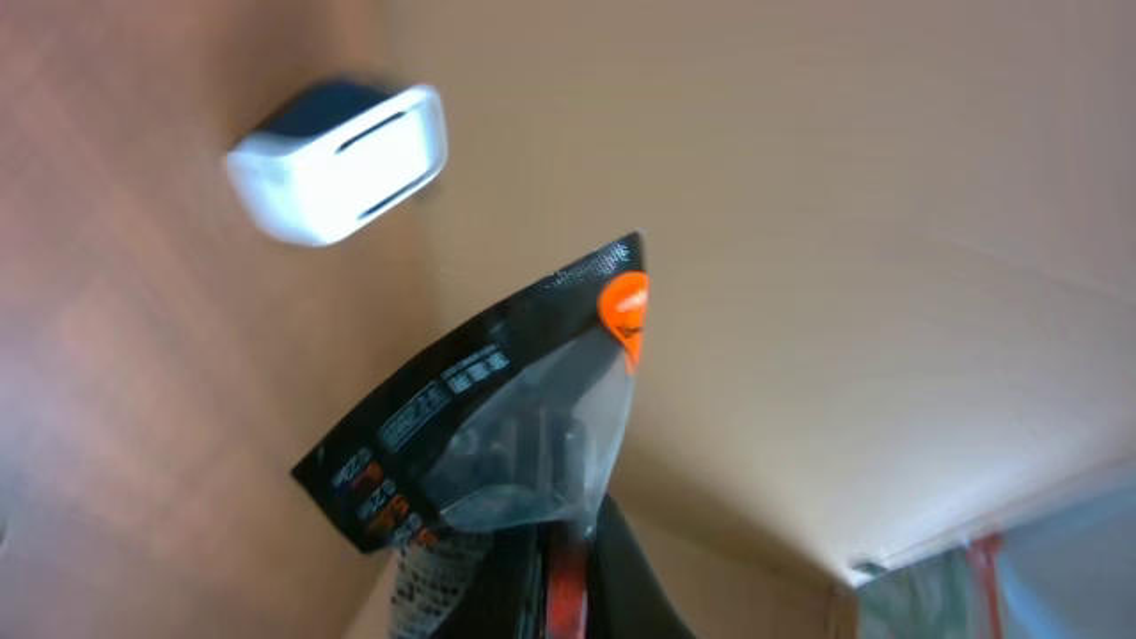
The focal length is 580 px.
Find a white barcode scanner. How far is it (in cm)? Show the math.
Position in the image: (345, 151)
Endpoints: (251, 213), (436, 90)
Apparent span = sqrt((436 - 251)**2 + (213 - 90)**2) = 222 px
True span ~ 16.3 cm
Distance = focal length * true span / apparent span = 580 * 16.3 / 222 = 42.6 cm
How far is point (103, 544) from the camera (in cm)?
40.1
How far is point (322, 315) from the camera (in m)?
0.546
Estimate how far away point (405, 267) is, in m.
0.662
